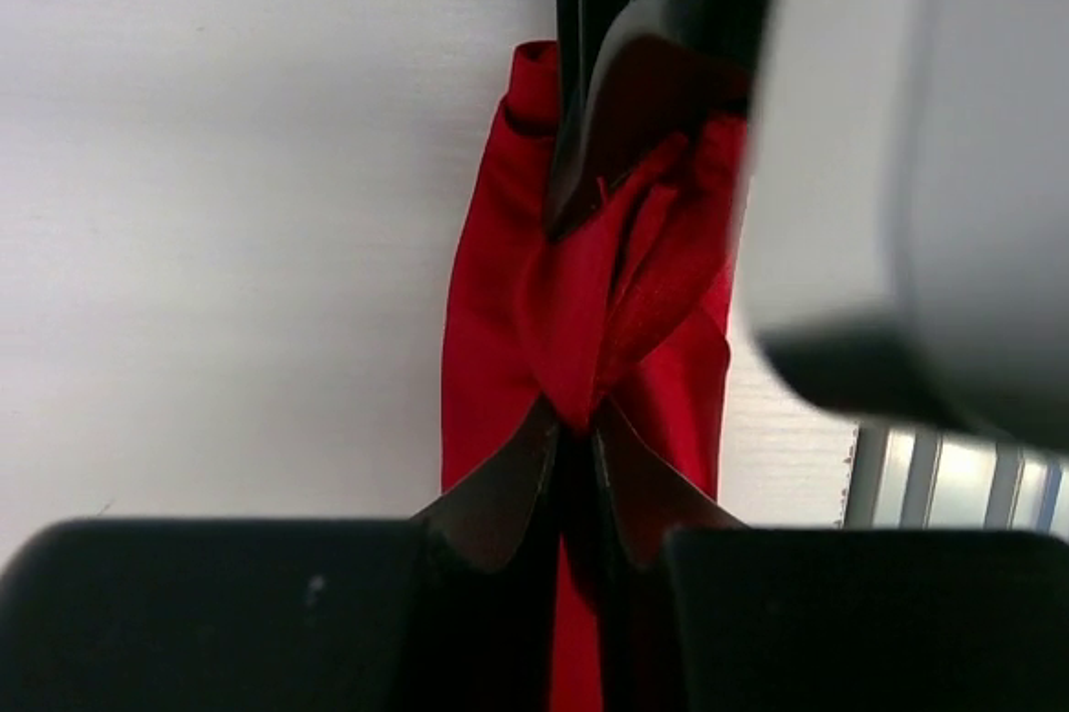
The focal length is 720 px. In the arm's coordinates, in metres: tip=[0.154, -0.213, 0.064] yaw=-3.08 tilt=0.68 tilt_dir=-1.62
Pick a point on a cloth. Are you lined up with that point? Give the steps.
Cloth: pixel (612, 312)
Going straight down, the gripper lands at: (557, 340)
Gap right in the image ≈ 0.006 m
Gap up in the image ≈ 0.022 m
Image right, in the arm's axes = (cos(yaw), sin(yaw)) = (cos(-3.08), sin(-3.08)) = (-0.998, -0.062)
Image up, in the arm's axes = (-sin(yaw), cos(yaw)) = (0.062, -0.998)
Move = gap right × image right + gap up × image up = 0.006 × (-0.998, -0.062) + 0.022 × (0.062, -0.998) = (-0.005, -0.022) m
New position = tip + move = (0.154, -0.213) + (-0.005, -0.022) = (0.149, -0.235) m
Distance to move = √((-0.005)² + (-0.022)²) = 0.023 m
Lined up (within 0.02 m)? 0.023 ≥ 0.02, so no
